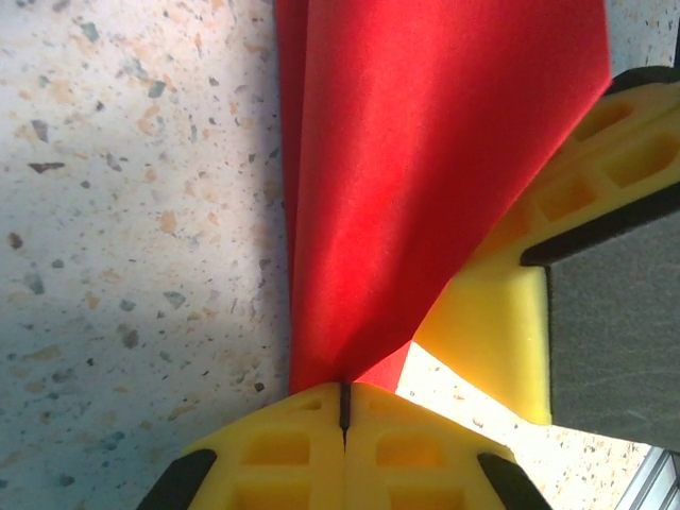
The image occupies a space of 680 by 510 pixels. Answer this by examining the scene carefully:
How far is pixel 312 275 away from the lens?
0.077 metres

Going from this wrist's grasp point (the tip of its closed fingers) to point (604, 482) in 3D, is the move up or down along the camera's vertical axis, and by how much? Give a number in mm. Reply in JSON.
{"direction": "down", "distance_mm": 62}

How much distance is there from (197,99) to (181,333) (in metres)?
0.042

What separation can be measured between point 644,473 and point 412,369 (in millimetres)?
170

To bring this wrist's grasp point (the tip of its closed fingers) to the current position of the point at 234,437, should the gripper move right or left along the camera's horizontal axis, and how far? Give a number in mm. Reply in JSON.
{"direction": "left", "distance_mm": 18}

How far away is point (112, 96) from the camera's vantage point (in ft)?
0.215

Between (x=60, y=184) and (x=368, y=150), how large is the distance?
0.049m

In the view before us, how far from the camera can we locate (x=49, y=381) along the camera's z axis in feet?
0.217

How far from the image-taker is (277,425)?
7.1 centimetres

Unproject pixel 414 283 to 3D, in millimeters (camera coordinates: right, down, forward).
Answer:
(14, 6, 80)

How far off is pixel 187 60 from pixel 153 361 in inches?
2.10

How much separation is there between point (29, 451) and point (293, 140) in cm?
6.9

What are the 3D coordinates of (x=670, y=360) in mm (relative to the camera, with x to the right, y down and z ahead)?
(51, 16, 63)

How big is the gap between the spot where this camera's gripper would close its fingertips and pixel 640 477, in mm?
186

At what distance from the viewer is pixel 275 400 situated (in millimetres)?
88

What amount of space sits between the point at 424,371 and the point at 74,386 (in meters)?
0.079

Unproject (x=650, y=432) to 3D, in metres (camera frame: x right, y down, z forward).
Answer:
(0.054, 0.031, 0.071)

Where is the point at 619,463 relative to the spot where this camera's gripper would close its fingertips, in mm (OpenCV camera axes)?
(121, 57, 86)

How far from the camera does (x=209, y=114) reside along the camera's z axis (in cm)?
7.4

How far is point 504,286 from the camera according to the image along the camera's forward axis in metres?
0.062

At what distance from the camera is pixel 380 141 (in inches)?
2.77

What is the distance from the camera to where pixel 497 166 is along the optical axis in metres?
0.072
